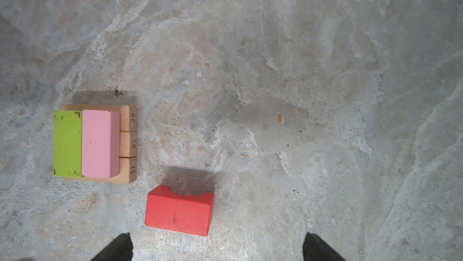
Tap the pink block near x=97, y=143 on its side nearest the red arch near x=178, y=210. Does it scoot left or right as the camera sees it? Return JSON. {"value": "left"}
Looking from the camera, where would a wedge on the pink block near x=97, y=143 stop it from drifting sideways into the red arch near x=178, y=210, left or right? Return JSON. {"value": "right"}
